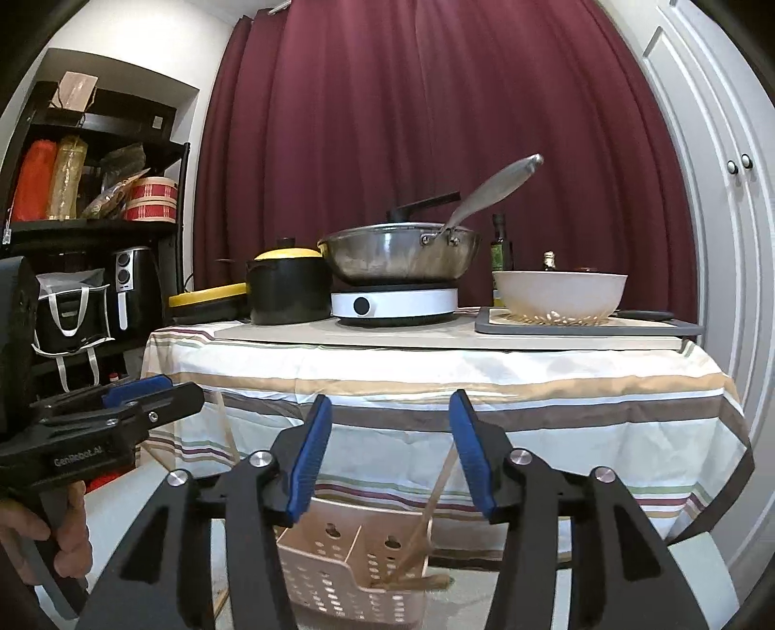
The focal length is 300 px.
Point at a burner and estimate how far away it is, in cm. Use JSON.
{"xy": [402, 305], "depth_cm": 48.0}
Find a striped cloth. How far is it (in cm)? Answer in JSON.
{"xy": [391, 425], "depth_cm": 36.0}
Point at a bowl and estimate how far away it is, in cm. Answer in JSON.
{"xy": [561, 298], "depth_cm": 34.9}
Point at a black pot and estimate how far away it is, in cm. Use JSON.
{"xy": [289, 283], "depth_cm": 61.0}
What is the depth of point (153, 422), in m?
0.118
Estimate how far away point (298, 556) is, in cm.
16.4
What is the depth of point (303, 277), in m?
0.622
